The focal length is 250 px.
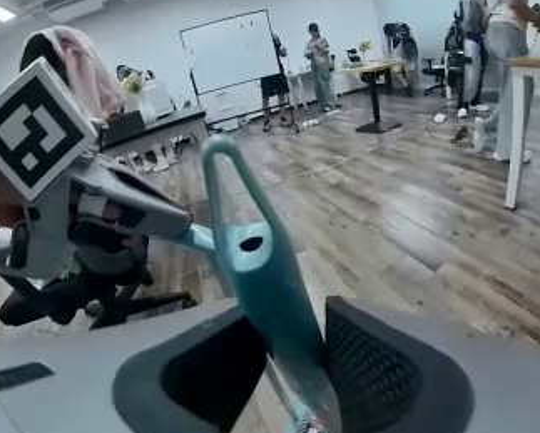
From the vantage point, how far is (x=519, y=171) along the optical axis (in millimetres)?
852

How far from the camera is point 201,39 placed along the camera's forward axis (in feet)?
9.298

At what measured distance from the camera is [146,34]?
3.545 metres

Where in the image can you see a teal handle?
[248, 239]

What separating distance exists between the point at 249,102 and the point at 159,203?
15.838 ft

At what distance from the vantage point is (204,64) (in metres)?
3.014

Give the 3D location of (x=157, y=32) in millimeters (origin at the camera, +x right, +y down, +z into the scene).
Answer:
(-2073, -3124, 3588)

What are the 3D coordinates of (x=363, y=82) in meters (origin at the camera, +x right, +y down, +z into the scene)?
(2.212, -3.171, 5.209)

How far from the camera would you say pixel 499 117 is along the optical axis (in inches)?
46.98

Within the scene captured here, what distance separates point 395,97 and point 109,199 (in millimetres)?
4848

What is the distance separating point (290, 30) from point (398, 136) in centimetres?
359.2

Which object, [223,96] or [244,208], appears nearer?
[244,208]

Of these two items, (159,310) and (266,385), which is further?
(159,310)

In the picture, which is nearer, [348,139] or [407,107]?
[348,139]

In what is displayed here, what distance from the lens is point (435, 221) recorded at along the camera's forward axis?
112.4 centimetres

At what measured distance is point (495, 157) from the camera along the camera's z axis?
1.364m

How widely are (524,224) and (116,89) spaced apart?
1.775m

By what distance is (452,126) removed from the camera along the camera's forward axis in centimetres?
208.9
